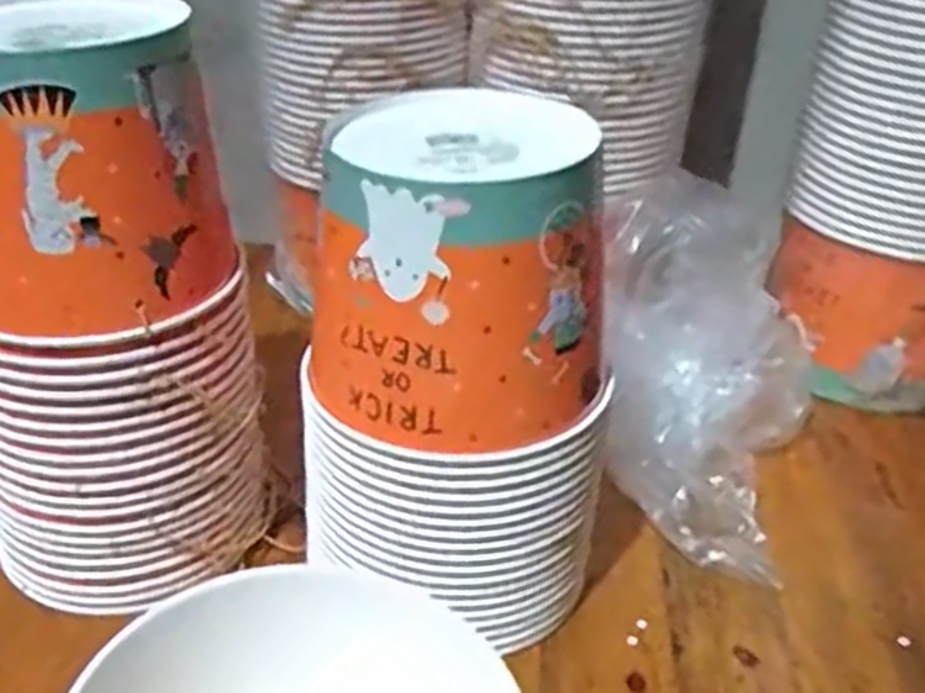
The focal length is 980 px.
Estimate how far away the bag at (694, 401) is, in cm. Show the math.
Opposite edges: (704, 178), (715, 568)
Actual span ≈ 25.2 cm
Apparent span = √((715 − 704)² + (568 − 178)²) = 390 px
Depth = focal length × actual span / apparent span = 980 × 25.2 / 390 = 63.3 cm
